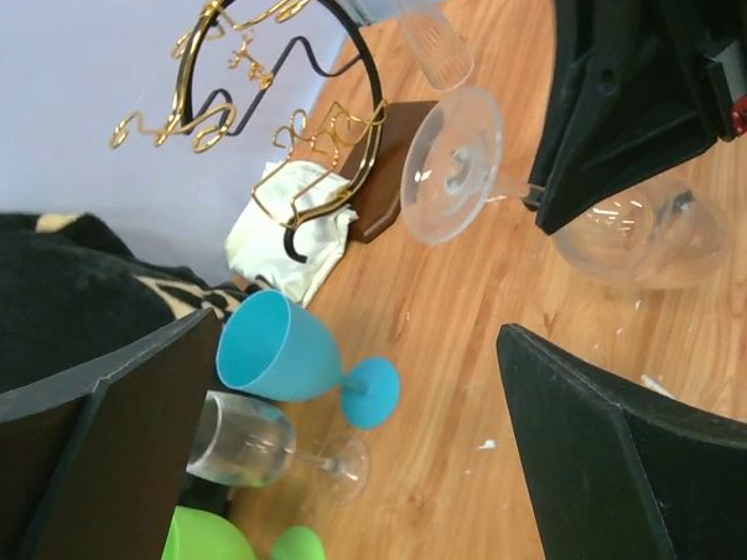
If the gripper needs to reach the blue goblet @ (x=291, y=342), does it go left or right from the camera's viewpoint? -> Left.
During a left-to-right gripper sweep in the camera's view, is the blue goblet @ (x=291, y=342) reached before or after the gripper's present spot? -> Before.
